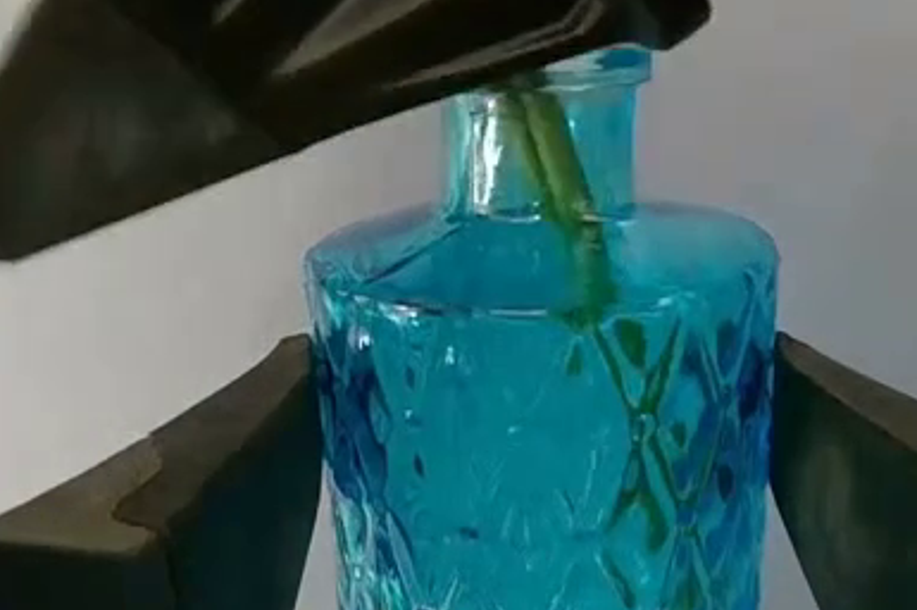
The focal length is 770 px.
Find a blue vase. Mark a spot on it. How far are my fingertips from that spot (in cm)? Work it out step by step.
Where the fingertips would meet: at (547, 374), depth ≈ 11.0 cm
Blue vase: at (546, 420), depth ≈ 8.3 cm
Ahead = object depth − fingertip depth = 8.3 − 11.0 = -2.7 cm
Right of the fingertips ≈ -0.3 cm
Down from the fingertips ≈ 0.1 cm
Distance = √(ahead² + right² + down²) = √((-2.7)² + (-0.3)² + 0.1²) = 2.7 cm
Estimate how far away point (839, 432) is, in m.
0.08
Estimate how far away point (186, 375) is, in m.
0.22
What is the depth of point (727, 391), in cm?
8.8
